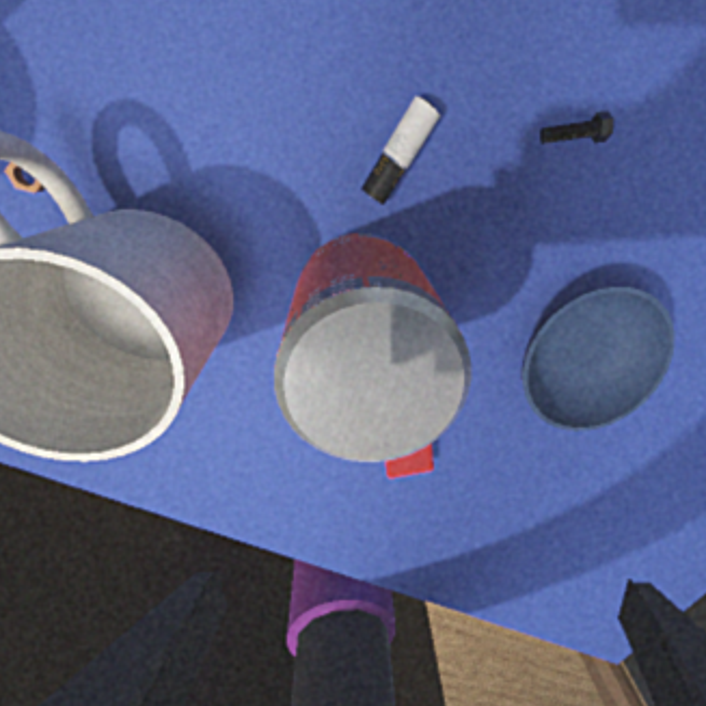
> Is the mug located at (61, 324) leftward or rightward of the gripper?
left
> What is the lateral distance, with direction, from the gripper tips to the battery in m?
left 0.013
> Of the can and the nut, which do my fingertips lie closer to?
can
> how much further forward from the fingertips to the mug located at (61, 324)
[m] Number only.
0.145
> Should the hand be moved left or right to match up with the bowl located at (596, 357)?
right
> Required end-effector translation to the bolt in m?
right 0.079, up 0.101 and forward 0.195
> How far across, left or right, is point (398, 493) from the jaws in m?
left 0.020
